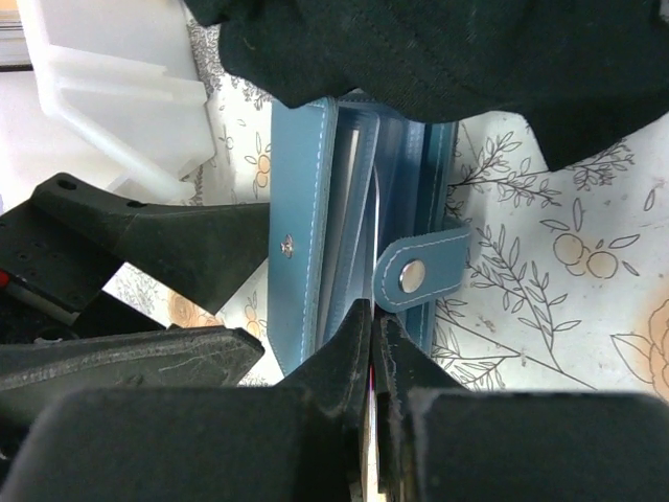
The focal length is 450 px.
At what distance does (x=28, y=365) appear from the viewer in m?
0.134

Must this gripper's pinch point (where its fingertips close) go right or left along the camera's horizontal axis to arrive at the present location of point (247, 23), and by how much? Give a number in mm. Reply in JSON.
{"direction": "left", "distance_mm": 36}

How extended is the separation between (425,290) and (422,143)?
0.150 ft

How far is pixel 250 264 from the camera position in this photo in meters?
0.226

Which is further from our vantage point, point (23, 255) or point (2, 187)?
point (2, 187)

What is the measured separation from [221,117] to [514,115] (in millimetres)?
165

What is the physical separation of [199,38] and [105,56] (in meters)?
0.060

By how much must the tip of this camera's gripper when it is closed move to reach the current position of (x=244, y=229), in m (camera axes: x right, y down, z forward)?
(-0.055, -0.030, 0.069)

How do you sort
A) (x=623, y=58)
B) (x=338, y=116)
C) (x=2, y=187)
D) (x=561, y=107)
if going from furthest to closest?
1. (x=2, y=187)
2. (x=338, y=116)
3. (x=561, y=107)
4. (x=623, y=58)

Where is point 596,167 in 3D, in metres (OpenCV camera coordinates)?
(0.075, -0.024, 0.122)

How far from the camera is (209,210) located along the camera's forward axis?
21.5 cm

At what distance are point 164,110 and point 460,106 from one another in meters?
0.175

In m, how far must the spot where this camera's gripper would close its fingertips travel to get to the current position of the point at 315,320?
0.021

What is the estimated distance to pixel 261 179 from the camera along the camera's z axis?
0.761 ft

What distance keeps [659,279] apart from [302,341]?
0.111 m

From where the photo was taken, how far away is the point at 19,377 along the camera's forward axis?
13.2cm

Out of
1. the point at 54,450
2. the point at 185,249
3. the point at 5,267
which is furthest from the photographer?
the point at 185,249

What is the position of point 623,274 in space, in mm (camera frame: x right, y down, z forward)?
(82, 7, 120)

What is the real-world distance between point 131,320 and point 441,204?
0.162 meters

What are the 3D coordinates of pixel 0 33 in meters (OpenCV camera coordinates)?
(-0.171, -0.112, 0.250)

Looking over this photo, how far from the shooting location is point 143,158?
219 mm

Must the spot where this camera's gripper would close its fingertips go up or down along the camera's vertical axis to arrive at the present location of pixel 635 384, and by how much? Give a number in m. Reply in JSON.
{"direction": "down", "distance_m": 0.018}

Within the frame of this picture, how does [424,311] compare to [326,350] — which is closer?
[326,350]

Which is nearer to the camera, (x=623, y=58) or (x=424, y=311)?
(x=623, y=58)

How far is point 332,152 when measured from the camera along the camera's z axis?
137 mm

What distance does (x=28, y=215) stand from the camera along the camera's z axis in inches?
8.52

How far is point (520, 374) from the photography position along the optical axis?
5.75 inches
